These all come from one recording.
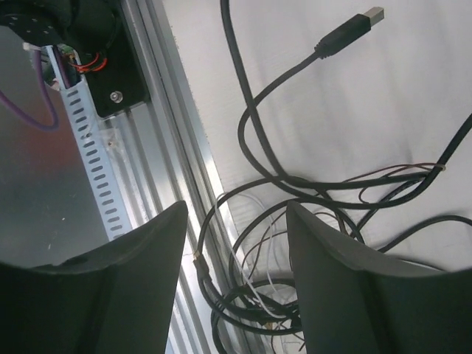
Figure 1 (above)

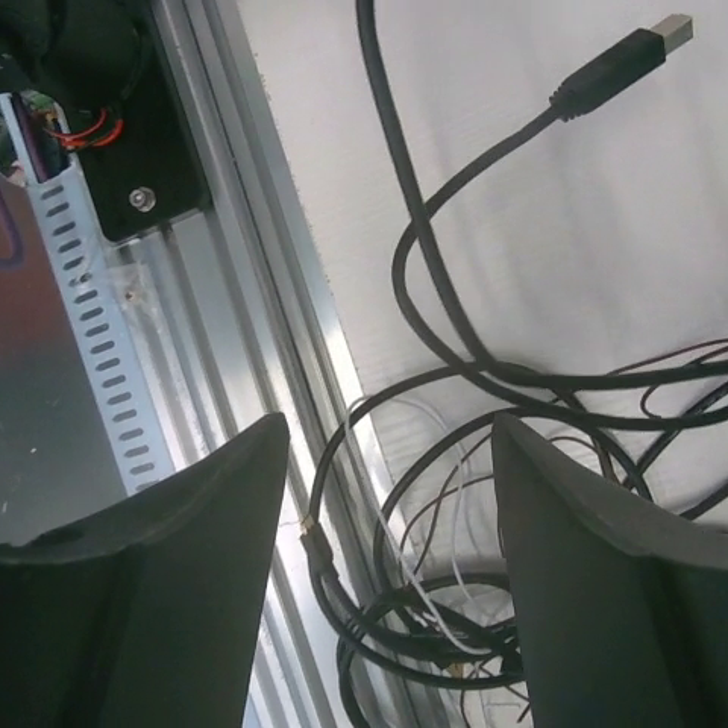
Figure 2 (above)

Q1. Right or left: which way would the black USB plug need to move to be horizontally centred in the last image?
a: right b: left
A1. b: left

